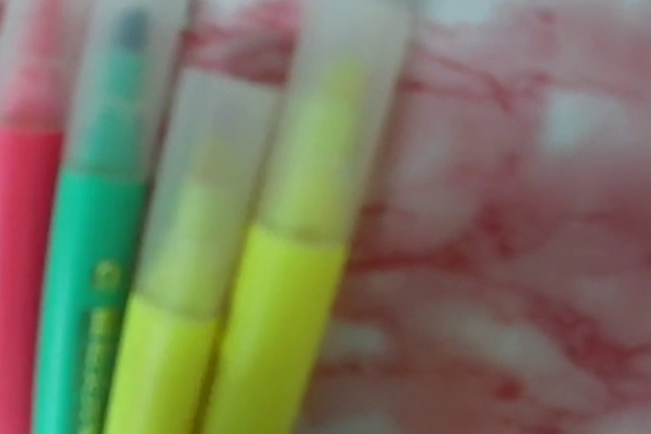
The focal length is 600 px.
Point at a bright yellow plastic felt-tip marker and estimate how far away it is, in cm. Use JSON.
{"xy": [356, 29], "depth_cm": 8.7}
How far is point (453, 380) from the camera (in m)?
0.093
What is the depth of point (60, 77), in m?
0.098
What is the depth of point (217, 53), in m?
0.095
